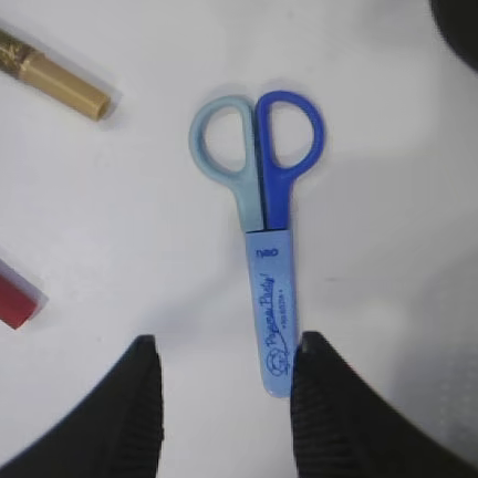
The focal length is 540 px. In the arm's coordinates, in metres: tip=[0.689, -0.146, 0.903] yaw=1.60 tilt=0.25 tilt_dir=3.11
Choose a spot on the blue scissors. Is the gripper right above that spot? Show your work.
Blue scissors: pixel (263, 238)
Where the gripper would land: (216, 253)
Gap right in the picture ≈ 0.019 m
Gap up in the picture ≈ 0.007 m
Picture right, in the arm's axes = (cos(yaw), sin(yaw)) = (cos(1.60), sin(1.60)) = (-0.029, 1.000)
Picture up, in the arm's axes = (-sin(yaw), cos(yaw)) = (-1.000, -0.029)
Move = gap right × picture right + gap up × picture up = 0.019 × (-0.029, 1.000) + 0.007 × (-1.000, -0.029) = (-0.008, 0.019) m
Goal = tip + move = (0.689, -0.146) + (-0.008, 0.019) = (0.681, -0.127) m
Distance to move = √((-0.008)² + 0.019²) = 0.021 m
Lined up (within 0.02 m)? 0.021 ≥ 0.02, so no
